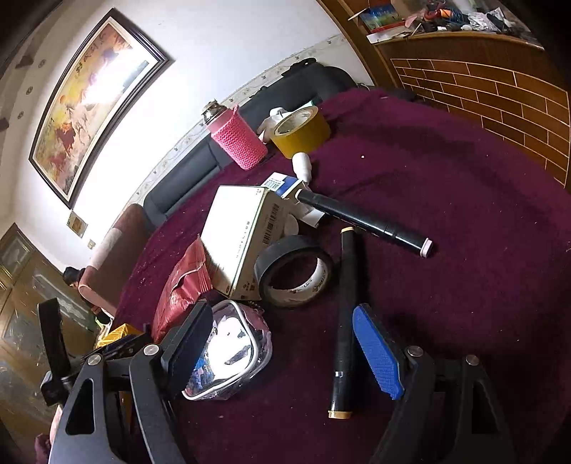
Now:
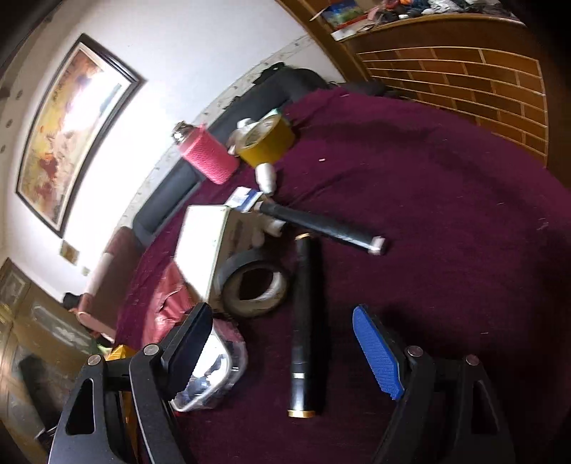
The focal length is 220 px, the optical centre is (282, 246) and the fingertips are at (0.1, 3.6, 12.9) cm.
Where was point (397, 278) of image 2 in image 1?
[442, 281]
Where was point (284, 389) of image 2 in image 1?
[316, 385]
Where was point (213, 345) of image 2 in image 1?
[237, 335]
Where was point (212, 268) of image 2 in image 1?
[244, 251]
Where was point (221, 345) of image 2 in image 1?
[249, 334]
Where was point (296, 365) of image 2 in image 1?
[338, 362]
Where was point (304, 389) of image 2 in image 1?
[342, 388]
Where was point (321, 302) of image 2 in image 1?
[363, 299]
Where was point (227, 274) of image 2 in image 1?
[271, 258]
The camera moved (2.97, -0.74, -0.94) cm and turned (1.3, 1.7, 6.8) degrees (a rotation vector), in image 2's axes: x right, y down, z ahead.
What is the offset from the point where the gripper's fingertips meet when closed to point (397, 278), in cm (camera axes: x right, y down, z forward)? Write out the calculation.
Match in image 1: (442, 281)
Lens distortion: too large to triangulate
Estimated depth ≈ 13.0 cm
Right of the camera ≈ 7.6 cm
Down from the camera ≈ 2.1 cm
Offset = (right, down, depth) - fingertips = (7.6, 2.1, 13.0) - (0.1, 3.6, 12.9) = (7.5, -1.5, 0.1) cm
If I closed now, would that point be between the fingertips? no
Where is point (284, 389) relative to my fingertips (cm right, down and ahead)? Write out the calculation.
Match in image 1: (316, 385)
Lens distortion: too large to triangulate
Estimated depth ≈ 13.5 cm
Right of the camera ≈ 0.2 cm
Down from the camera ≈ 10.3 cm
Offset = (right, down, depth) - fingertips = (0.2, 10.3, 13.5) - (0.1, 3.6, 12.9) = (0.1, 6.7, 0.6) cm
If I closed now, would that point be between the fingertips? no
